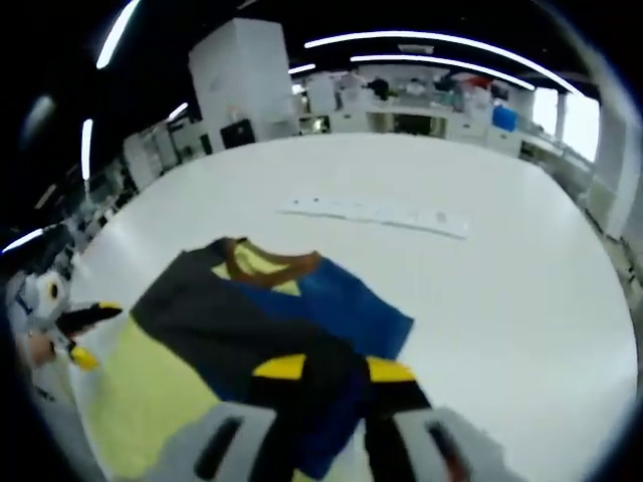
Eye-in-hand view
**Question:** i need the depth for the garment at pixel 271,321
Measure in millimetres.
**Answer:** 184

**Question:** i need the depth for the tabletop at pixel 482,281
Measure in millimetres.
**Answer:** 186

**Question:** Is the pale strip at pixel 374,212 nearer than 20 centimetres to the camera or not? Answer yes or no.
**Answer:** no

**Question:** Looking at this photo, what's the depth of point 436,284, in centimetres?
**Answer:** 19.6

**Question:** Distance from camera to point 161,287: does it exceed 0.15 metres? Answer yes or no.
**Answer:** yes

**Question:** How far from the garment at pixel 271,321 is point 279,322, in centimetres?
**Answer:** 0.8

